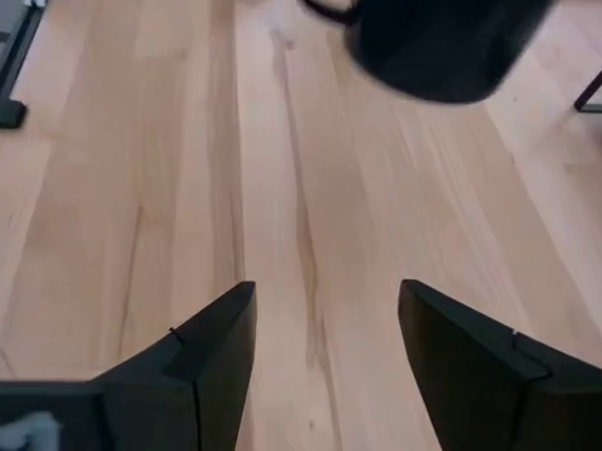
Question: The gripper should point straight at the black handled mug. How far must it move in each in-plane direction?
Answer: Right by 2.2 inches, up by 2.6 inches.

